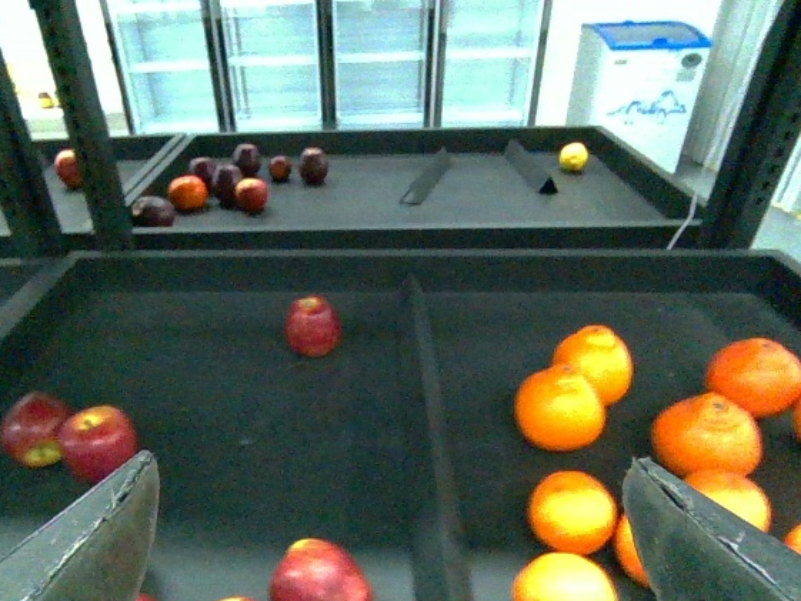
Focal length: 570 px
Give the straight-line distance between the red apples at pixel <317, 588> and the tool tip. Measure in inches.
14.8 inches.

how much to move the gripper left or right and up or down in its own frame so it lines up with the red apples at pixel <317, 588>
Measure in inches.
1.2 inches left, 12.2 inches down.

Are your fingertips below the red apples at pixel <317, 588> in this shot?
No.

